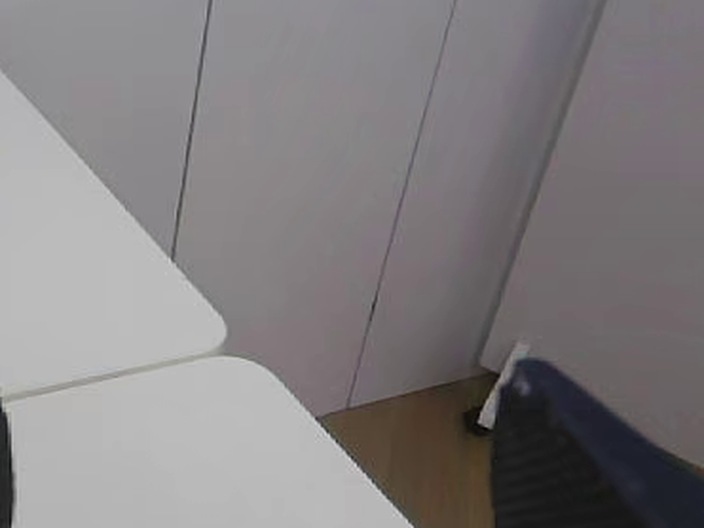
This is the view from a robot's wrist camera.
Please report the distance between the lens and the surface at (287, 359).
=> I'd say 154.2 cm.
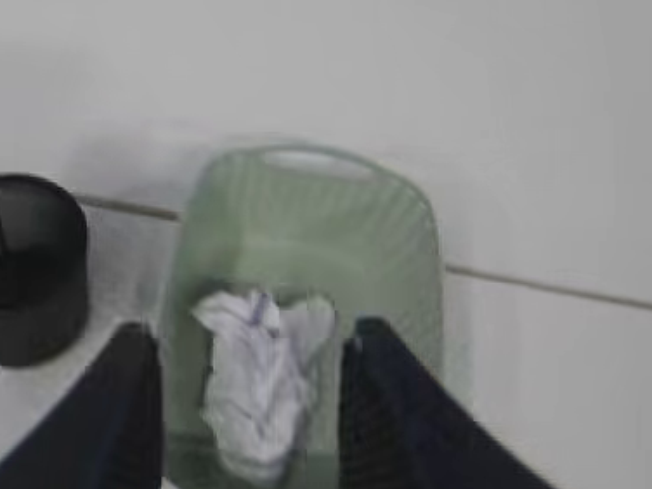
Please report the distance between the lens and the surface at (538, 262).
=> I'd say 62.1 cm.
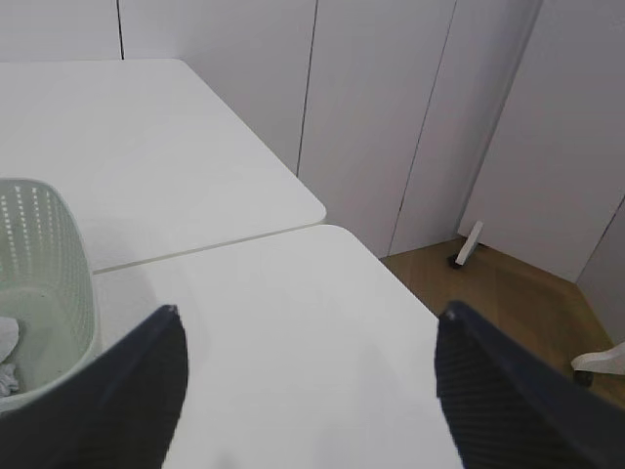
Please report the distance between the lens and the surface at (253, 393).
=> I'd say 33.5 cm.
